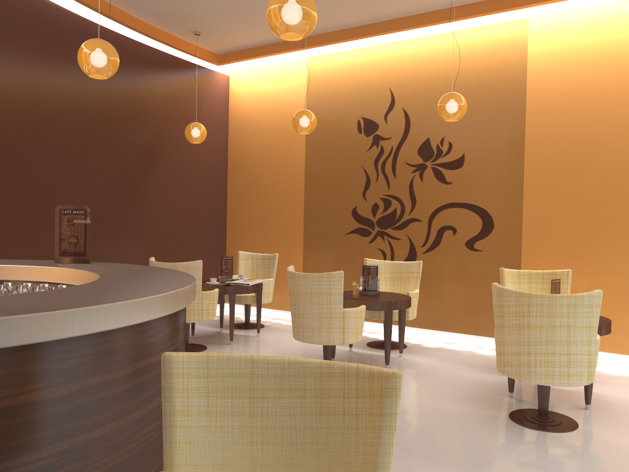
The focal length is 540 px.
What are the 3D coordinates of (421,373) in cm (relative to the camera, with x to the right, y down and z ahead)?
(104, 133, 528)

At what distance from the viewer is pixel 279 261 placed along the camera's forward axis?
833 cm

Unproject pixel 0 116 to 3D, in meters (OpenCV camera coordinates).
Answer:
(-3.09, -1.18, 5.37)

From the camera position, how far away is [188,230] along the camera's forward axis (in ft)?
26.8

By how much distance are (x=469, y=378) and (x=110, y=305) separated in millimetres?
3967

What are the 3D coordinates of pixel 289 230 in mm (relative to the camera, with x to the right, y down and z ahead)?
(-385, -79, 8218)

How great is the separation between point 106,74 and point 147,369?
8.67 ft

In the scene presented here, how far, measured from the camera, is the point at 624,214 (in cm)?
582

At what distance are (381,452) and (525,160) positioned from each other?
559 cm

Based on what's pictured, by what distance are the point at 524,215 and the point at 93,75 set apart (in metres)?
4.80

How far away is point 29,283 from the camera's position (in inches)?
147

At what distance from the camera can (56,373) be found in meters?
1.92

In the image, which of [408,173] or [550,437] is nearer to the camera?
[550,437]

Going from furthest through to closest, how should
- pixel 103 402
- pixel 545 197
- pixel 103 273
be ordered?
pixel 545 197, pixel 103 273, pixel 103 402

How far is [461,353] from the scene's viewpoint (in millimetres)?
6147

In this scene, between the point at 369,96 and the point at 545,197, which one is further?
the point at 369,96

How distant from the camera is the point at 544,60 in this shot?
20.5 ft

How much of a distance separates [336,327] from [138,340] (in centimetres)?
273

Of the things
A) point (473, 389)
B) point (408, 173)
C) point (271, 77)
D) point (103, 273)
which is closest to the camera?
point (103, 273)

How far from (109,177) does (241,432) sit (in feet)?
19.1

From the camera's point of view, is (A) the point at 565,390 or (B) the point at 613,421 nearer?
(B) the point at 613,421

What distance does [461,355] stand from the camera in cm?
606

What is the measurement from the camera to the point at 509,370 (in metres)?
3.91
